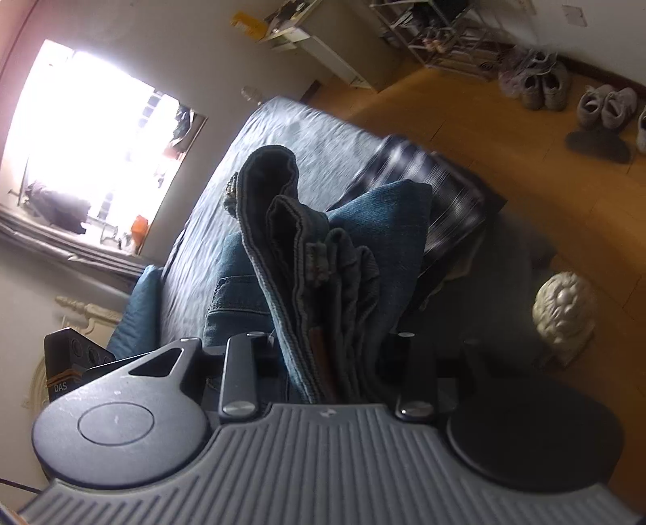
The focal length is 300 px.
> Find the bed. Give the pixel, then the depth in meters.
(x=291, y=133), 1.11 m
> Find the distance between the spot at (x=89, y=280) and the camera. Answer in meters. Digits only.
2.03
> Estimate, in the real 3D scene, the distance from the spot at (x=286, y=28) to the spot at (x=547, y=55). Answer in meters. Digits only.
1.30
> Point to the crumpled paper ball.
Not visible
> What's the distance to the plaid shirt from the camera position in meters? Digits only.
0.41
